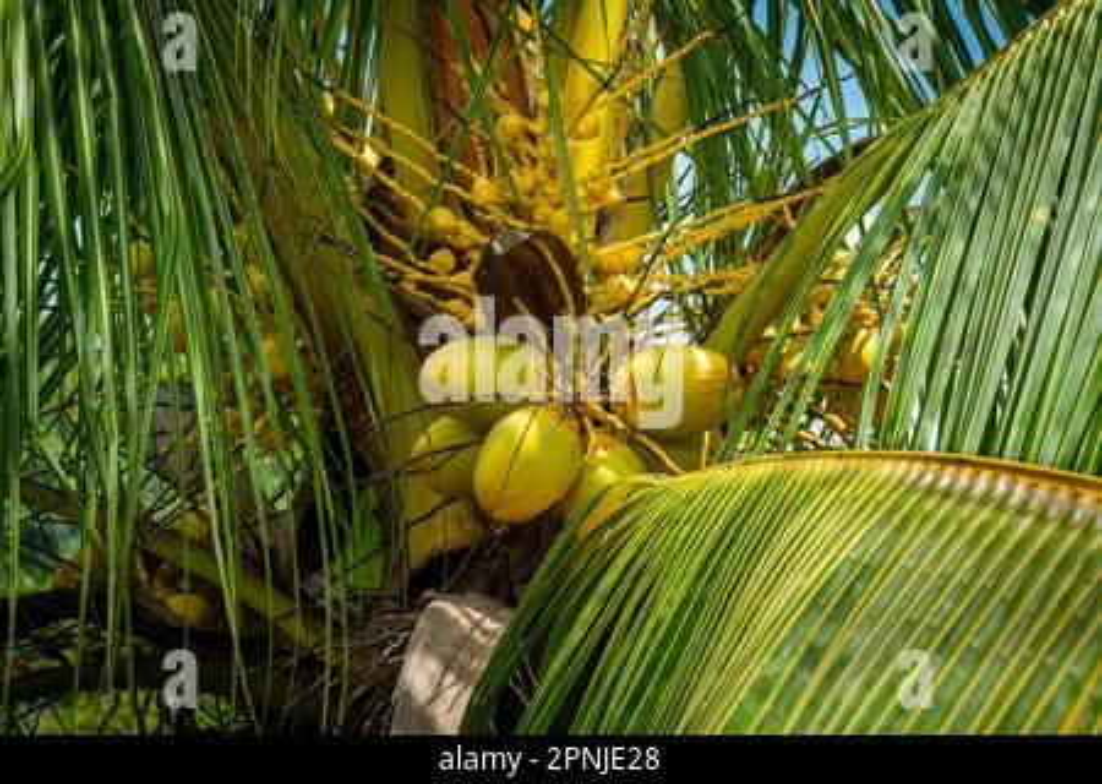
From the camera, how far is the cluster of coconuts at (552,434) (cm)? Spell it out. four hundred forty-eight centimetres
Now determine: the yellow coconut at (478,378) or the spot at pixel (819,628), which is farther from the camera? the yellow coconut at (478,378)
distance from camera to the spot at pixel (760,672) (cm)? Spell it out. three hundred twenty-four centimetres
depth of the spot at pixel (1002,652)
[cm] Spell it out. three hundred eight centimetres
the depth at the spot at pixel (1076,248) (cm)? Spell it out. three hundred fifty-nine centimetres
Length of the straight line joining the spot at pixel (1002,652) and the cluster of coconuts at (552,434) (cm)? Spell it out. one hundred fifty-two centimetres
How far is the yellow coconut at (478,378) located from the spot at pixel (760,672) (cm)? Spell it out. one hundred forty-four centimetres
